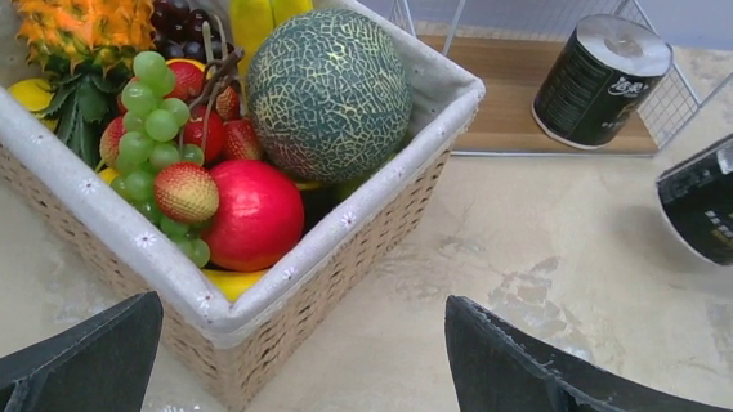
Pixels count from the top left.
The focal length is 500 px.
* **the fruit basket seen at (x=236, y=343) offset left or right of the gripper:** left: 0.039 m
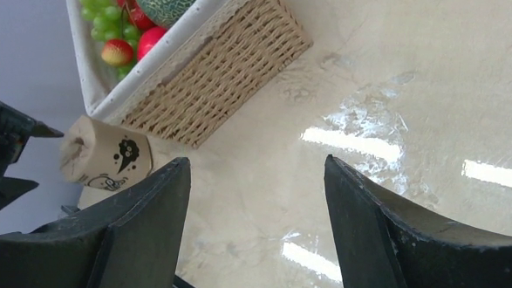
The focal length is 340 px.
* **the tan paper towel roll offset left or right of the gripper:** left: 0.232 m
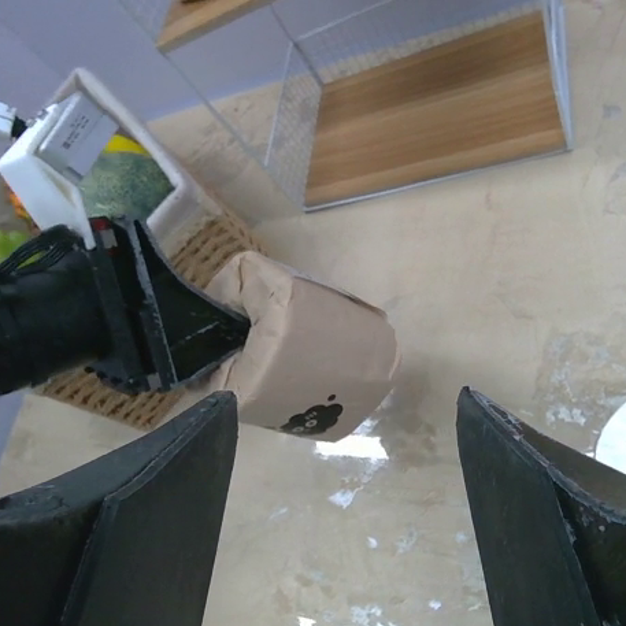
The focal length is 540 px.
* **the basket seen at (x=199, y=236) offset left or right of the gripper:** left: 0.140 m
